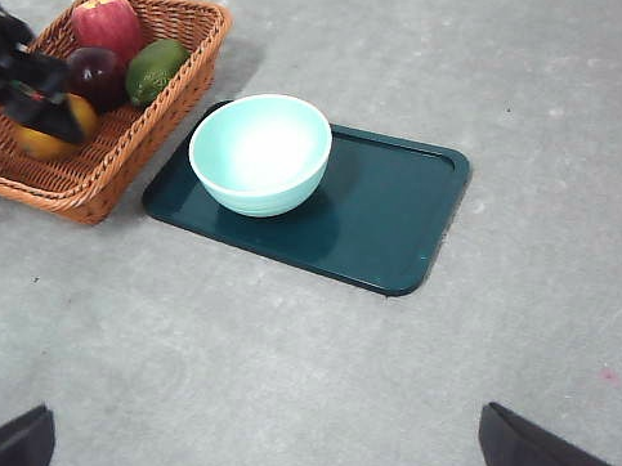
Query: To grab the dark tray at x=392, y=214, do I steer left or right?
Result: Right, judging by the image.
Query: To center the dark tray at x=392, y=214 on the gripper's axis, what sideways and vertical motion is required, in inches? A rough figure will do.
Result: Move 4 inches to the right and 2 inches down.
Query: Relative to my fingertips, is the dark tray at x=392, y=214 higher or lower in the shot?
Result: The dark tray at x=392, y=214 is higher in the shot.
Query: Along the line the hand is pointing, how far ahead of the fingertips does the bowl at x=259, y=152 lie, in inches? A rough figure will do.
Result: The bowl at x=259, y=152: 17 inches.
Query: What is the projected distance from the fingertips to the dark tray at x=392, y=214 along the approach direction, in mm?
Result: 376 millimeters.
